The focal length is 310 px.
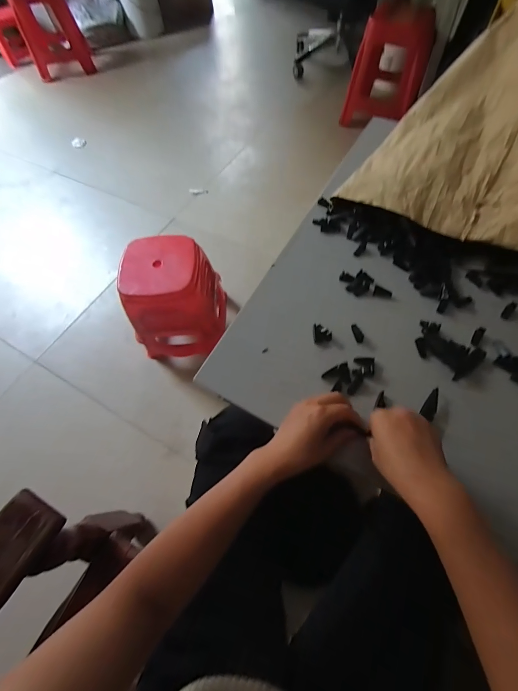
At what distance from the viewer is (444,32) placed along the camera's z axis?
128.2cm

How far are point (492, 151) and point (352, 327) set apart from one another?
0.39 meters

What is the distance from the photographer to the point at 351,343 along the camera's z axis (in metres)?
0.48

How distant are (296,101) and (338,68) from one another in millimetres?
464

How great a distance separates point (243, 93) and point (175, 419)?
2.17 m

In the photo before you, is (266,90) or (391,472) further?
(266,90)

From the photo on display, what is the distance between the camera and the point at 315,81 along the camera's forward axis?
207.9 centimetres

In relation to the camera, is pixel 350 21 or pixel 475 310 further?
pixel 350 21

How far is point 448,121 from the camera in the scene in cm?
53.8

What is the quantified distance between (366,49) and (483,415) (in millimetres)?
1892

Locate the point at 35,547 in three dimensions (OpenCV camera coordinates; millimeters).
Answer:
(-285, 254, 430)

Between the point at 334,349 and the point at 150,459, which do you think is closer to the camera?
the point at 334,349

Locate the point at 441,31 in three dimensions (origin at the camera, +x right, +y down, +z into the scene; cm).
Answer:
(83.2, -143.8, 128.8)

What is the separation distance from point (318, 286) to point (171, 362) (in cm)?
71.0

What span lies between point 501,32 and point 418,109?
161 millimetres

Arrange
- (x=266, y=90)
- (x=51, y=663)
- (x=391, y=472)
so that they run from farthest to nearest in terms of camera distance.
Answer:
(x=266, y=90)
(x=391, y=472)
(x=51, y=663)

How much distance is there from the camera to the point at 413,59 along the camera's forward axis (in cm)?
138.8

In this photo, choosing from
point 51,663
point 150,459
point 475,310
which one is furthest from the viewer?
point 150,459

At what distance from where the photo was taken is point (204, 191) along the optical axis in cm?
156.7

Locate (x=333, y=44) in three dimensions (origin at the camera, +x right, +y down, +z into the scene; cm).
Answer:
(51.8, -211.3, 200.6)

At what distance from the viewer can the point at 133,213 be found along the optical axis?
184.2 cm

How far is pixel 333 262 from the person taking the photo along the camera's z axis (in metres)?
0.56

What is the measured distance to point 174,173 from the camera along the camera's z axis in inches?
75.90
